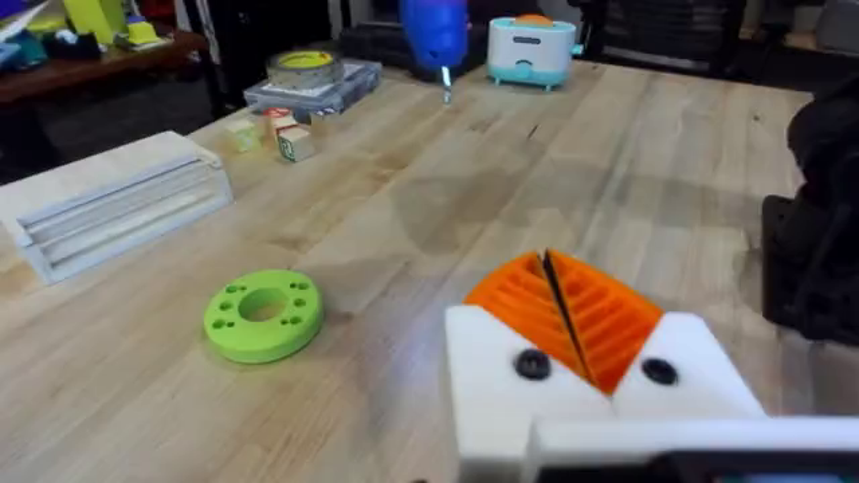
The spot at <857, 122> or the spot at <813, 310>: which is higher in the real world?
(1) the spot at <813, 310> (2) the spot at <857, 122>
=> 2
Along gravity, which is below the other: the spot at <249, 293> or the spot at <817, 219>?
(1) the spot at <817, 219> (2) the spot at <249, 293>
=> 2
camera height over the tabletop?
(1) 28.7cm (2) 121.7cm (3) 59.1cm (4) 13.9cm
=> 1
